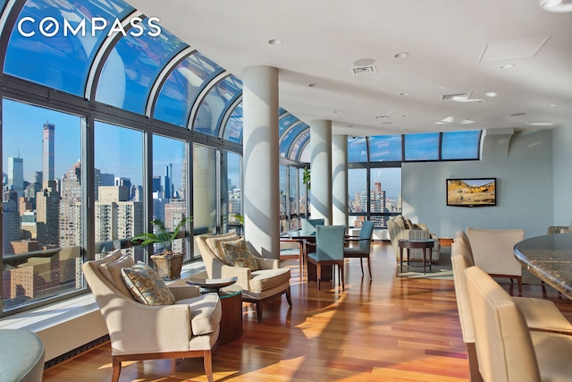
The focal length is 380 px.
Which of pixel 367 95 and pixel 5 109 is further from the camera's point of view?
pixel 367 95

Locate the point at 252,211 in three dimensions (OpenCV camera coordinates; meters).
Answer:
(-0.46, 0.28, 5.16)

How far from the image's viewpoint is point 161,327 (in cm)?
289

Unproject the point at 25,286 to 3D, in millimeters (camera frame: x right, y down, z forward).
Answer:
(-2552, 937, 3688)

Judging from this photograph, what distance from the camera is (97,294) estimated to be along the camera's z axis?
2.89 m

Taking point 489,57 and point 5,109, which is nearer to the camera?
point 5,109

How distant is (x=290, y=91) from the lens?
250 inches

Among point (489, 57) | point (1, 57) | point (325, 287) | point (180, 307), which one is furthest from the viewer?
point (325, 287)

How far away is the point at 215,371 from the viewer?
3055 millimetres

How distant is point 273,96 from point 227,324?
9.99 ft

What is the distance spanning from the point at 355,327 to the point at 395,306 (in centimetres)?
104

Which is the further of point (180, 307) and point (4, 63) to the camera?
point (4, 63)

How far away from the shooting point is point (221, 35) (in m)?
4.12

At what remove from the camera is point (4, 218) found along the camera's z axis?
3.53 m

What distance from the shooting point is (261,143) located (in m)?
5.14

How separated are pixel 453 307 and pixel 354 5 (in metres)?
3.77

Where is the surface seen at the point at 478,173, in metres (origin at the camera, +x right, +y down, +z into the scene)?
(5.83, -0.54, 11.40)

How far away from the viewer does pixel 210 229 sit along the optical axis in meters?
7.23

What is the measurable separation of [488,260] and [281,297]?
2944 millimetres

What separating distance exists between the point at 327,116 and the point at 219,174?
277 cm

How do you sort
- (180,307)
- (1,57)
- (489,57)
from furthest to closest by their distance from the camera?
(489,57), (1,57), (180,307)

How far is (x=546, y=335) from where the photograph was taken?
1.63 m

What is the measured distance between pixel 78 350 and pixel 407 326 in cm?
329
